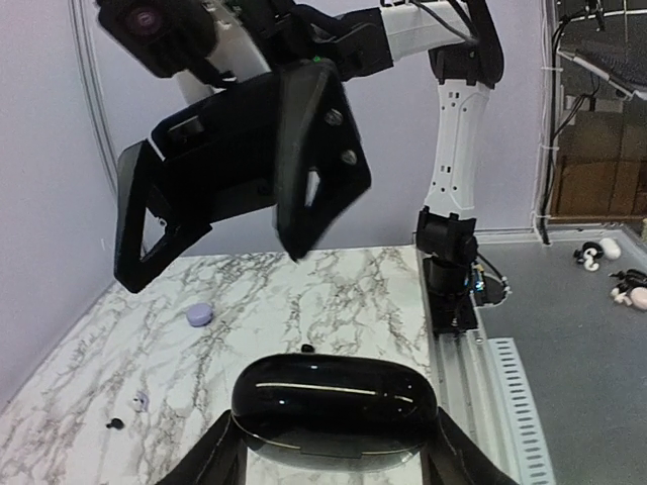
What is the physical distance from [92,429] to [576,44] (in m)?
1.026

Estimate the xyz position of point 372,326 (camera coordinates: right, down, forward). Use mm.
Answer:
(64, 117, 501)

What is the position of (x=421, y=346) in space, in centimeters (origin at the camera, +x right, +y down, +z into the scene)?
(12.7, 13.4, 45.0)

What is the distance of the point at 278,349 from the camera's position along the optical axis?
485 mm

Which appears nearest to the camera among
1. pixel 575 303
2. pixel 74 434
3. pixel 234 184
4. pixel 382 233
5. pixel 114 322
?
pixel 234 184

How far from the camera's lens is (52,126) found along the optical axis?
55.3 cm

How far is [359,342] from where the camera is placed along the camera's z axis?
47.7cm

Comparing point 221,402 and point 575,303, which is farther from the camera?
point 575,303

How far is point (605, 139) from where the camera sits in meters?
1.896

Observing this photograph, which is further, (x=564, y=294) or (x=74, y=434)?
(x=564, y=294)

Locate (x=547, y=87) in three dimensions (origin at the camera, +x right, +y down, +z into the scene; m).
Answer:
(0.420, -0.312, 0.517)

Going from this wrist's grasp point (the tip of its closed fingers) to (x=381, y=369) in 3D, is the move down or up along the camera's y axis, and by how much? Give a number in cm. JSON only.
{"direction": "up", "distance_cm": 2.5}

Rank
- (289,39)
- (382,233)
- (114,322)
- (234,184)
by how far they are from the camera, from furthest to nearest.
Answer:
(382,233)
(114,322)
(289,39)
(234,184)

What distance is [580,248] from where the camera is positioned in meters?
0.589

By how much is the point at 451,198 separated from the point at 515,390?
0.267m

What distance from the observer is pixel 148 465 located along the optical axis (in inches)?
12.58

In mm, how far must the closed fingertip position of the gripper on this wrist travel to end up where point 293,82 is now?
130

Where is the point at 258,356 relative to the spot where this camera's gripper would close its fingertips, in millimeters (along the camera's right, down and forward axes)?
(-106, 104, 383)

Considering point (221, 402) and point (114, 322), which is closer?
point (221, 402)

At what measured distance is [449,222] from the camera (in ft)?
1.477

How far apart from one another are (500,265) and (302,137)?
0.581m

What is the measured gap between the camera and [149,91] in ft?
2.160

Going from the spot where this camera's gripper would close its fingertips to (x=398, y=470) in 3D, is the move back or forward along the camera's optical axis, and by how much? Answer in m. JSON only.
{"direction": "back", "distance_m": 0.023}

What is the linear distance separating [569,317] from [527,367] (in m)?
0.138

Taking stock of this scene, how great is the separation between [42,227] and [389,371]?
2.571 ft

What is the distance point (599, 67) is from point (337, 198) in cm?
61.2

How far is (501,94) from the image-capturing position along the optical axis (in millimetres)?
558
